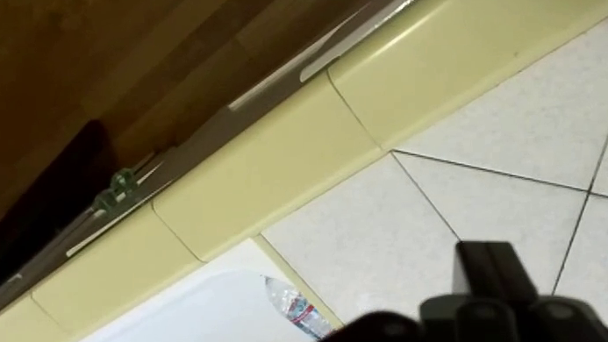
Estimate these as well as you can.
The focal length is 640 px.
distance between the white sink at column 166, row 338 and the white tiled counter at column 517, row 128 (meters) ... 0.556
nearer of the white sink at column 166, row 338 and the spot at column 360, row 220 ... spot at column 360, row 220
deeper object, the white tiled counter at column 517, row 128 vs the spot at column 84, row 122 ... spot at column 84, row 122
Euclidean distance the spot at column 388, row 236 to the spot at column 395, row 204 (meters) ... 0.023
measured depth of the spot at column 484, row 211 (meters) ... 0.352
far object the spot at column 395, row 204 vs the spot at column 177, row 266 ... spot at column 177, row 266
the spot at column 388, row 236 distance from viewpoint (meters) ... 0.381
